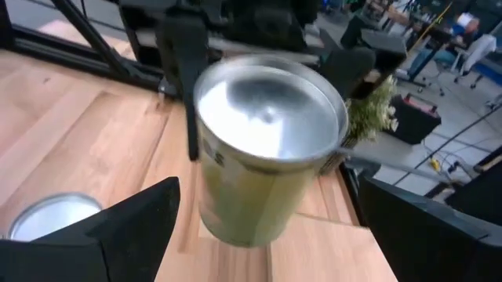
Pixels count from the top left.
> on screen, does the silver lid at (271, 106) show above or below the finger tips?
Above.
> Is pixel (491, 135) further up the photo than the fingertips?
Yes.
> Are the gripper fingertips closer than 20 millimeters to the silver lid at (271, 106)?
No.
